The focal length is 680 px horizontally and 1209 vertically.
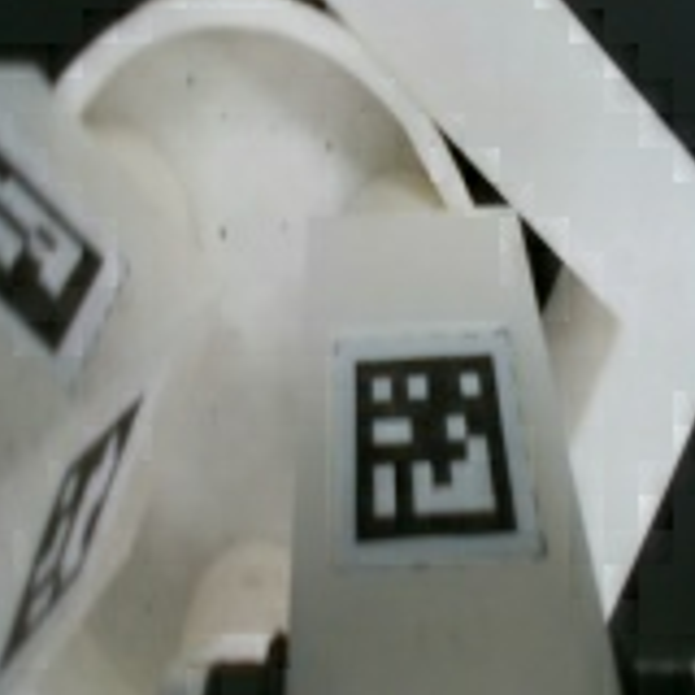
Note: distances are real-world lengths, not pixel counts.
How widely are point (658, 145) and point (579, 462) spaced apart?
0.121 feet

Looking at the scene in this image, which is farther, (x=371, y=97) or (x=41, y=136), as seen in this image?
(x=371, y=97)

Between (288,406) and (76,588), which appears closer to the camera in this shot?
(76,588)

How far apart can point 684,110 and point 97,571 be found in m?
0.13

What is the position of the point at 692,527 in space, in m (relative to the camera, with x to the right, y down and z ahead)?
(0.088, 0.026, 0.170)

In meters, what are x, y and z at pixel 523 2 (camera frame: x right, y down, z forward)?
(0.029, -0.033, 0.113)

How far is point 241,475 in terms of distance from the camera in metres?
0.15

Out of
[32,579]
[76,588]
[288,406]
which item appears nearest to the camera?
[32,579]

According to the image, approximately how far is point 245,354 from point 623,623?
0.10 meters

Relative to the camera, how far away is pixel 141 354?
0.319 ft

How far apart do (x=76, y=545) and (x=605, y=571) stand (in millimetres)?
98

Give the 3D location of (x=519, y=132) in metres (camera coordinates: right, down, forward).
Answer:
(0.030, -0.021, 0.118)

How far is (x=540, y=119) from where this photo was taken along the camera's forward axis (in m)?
0.12

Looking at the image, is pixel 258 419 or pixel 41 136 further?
pixel 258 419

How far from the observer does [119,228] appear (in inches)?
4.25

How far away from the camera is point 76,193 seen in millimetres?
103

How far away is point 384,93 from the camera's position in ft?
0.38

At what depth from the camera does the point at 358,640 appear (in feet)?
0.23

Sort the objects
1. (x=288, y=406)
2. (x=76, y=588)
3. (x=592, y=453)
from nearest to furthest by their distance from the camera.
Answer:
(x=76, y=588) < (x=592, y=453) < (x=288, y=406)

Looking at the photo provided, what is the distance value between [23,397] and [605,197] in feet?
0.31

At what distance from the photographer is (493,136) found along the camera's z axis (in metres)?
0.12

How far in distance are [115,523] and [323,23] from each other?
57mm

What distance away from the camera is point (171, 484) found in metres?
0.16
